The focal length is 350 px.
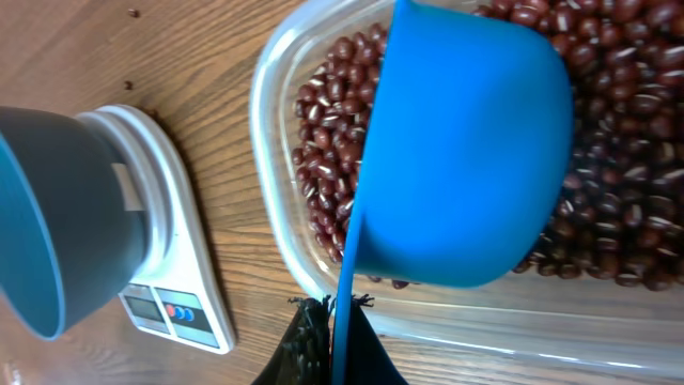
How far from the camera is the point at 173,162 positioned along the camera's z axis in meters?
0.26

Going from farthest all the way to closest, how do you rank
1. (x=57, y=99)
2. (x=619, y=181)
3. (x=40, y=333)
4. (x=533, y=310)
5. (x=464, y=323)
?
(x=57, y=99) > (x=40, y=333) > (x=464, y=323) > (x=533, y=310) > (x=619, y=181)

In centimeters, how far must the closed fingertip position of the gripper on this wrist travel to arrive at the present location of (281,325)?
18.6

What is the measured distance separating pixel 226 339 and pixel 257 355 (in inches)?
1.15

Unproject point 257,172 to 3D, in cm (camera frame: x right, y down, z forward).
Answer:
(-5.6, -1.2, 23.8)

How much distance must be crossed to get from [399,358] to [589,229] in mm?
144

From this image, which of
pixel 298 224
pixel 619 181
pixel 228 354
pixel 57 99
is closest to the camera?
pixel 619 181

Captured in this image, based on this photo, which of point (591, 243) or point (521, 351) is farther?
point (521, 351)

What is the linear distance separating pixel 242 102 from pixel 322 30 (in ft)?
0.43

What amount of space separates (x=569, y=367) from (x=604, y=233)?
0.09 m

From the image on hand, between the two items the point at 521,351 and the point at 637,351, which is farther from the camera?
the point at 521,351

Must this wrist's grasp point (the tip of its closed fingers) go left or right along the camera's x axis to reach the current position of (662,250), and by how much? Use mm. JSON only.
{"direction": "right", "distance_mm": 91}

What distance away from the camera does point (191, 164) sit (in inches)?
10.76

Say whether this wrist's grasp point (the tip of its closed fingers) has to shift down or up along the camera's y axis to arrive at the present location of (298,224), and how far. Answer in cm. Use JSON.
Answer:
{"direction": "up", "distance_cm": 2.2}

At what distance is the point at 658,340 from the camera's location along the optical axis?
0.14 metres

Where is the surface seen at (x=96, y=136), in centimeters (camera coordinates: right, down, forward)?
(-16.8, -3.8, 23.8)

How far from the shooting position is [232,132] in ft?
0.79

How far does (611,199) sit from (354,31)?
97mm

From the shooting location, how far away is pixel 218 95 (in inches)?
9.44

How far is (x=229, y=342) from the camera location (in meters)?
0.29

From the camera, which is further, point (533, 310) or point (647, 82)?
point (533, 310)

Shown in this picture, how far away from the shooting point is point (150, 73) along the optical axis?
274mm

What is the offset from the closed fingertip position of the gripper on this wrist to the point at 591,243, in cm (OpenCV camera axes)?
(8.0, -1.8, 1.3)

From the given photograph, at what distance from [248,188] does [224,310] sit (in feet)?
0.37

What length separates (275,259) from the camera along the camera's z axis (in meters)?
0.25

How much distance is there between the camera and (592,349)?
0.505 ft

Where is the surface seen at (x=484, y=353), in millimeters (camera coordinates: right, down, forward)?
(77, 86, 182)
